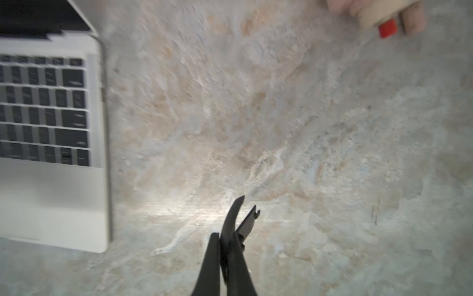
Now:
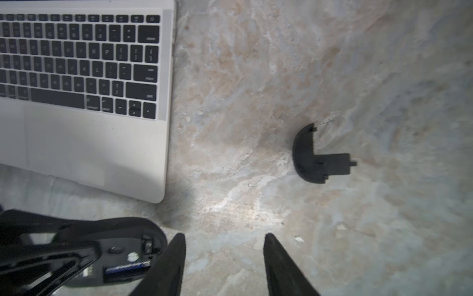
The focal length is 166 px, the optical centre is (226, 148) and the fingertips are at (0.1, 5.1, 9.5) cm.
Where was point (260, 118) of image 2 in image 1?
[199, 160]
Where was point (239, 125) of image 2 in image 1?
[180, 167]
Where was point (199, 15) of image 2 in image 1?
[128, 57]
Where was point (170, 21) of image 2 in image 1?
[94, 65]
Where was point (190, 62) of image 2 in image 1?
[123, 105]
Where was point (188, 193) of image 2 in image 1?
[135, 237]
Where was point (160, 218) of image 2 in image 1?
[109, 265]
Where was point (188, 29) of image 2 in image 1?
[118, 72]
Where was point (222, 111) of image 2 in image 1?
[162, 154]
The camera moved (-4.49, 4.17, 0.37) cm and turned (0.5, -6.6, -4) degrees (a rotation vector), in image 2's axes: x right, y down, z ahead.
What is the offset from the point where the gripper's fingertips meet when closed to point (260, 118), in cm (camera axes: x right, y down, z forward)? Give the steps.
Same point in image 1: (199, 160)
Lens distortion: small
Corrected for the turn = (199, 160) rotated by (-0.5, 6.6, 4) degrees = (218, 160)
Disparity in x = 218 - 260 = -42 px
Pixels from centre = 218 - 226 = -8 px
Depth = (focal length · move right - pixels from centre · move ahead) / disparity = (166 · (-4.49) - (-8) · 0.37) / (-42) = (-745.34 - (-2.96)) / (-42) = -742.38 / (-42) = 17.7 cm
Right of the camera ≈ 3.6 cm
Down from the camera ≈ -3.0 cm
Offset = (right, down, depth) - fingertips = (3.6, -3.0, 17.7) - (0.1, 5.1, 9.5) = (3.5, -8.1, 8.2) cm
Would closing now pinch that exact spot? no
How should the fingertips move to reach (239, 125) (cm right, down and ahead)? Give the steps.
Same point in image 1: (180, 167)
Lens distortion: small
Corrected for the turn = (180, 167) rotated by (-0.5, 6.6, 4) degrees = (199, 165)
Disparity in x = 199 - 239 = -40 px
Pixels from centre = 199 - 226 = -27 px
Depth = (focal length · move right - pixels from centre · move ahead) / disparity = (166 · (-4.49) - (-27) · 0.37) / (-40) = (-745.34 - (-9.99)) / (-40) = -735.35 / (-40) = 18.4 cm
Right of the camera ≈ 1.5 cm
Down from the camera ≈ -2.3 cm
Offset = (right, down, depth) - fingertips = (1.5, -2.3, 18.4) - (0.1, 5.1, 9.5) = (1.4, -7.4, 8.9) cm
Would closing now pinch that exact spot? no
